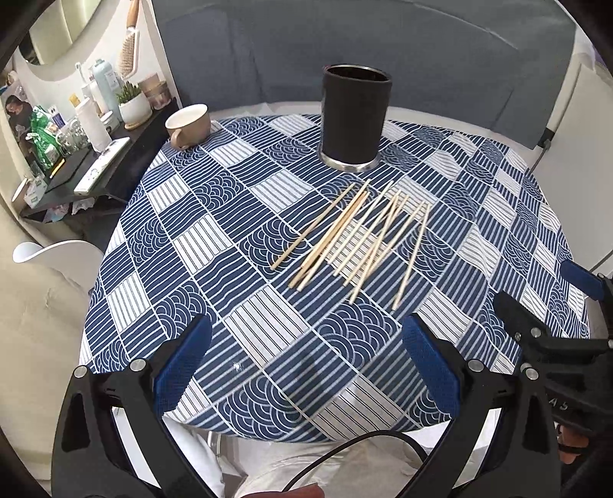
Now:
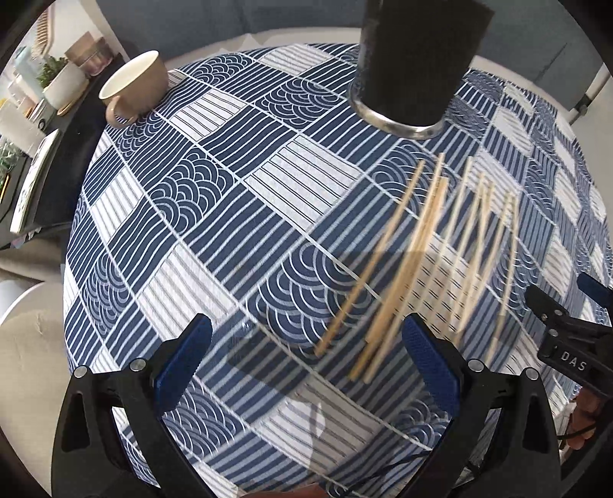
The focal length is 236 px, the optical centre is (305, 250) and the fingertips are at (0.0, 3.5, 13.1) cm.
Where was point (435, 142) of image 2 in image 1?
[367, 173]
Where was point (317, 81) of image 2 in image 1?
[301, 140]
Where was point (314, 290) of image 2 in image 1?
[276, 240]
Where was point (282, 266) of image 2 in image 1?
[261, 227]
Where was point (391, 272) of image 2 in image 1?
[321, 235]
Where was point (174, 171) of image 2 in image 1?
[210, 180]
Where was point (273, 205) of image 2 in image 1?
[262, 200]
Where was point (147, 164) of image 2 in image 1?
[193, 174]
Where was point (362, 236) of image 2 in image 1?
[306, 216]
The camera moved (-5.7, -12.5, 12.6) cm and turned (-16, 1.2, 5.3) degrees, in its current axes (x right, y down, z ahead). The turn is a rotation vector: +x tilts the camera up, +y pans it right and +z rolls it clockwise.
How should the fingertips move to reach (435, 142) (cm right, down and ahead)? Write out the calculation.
Match in image 1: (367, 173)
Lens distortion: too large to triangulate
Depth ≈ 20.3 cm
Right of the camera ≈ 13.8 cm
Down from the camera ≈ -11.4 cm
From the fingertips = (right, down, depth) - fingertips = (13.8, -11.4, 20.3) - (0.0, 3.5, 13.1) = (13.8, -14.9, 7.2) cm
Is that point where the fingertips would close? no
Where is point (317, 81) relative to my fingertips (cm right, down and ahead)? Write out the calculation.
Match in image 1: (301, 140)
Lens distortion: too large to triangulate
Depth ≈ 22.8 cm
Right of the camera ≈ 1.4 cm
Down from the camera ≈ -20.0 cm
From the fingertips = (right, down, depth) - fingertips = (1.4, -20.0, 22.8) - (0.0, 3.5, 13.1) = (1.4, -23.5, 9.7) cm
Is that point where the fingertips would close? no
